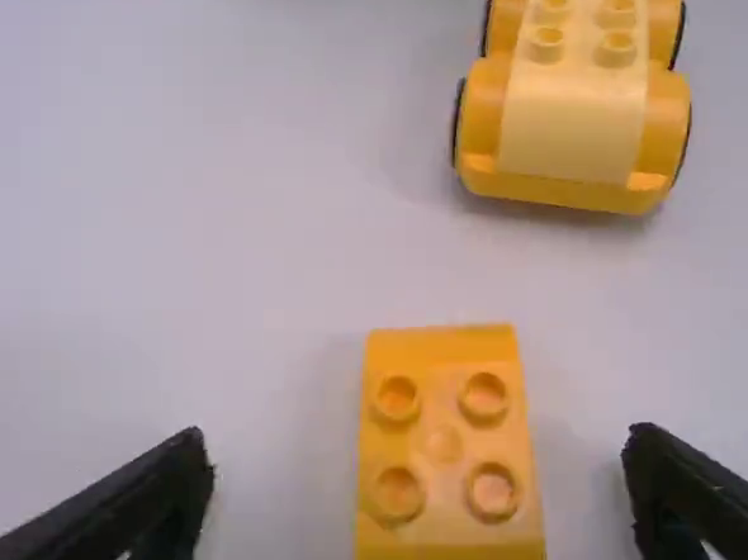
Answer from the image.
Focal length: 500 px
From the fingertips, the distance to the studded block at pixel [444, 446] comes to 9 millimeters.
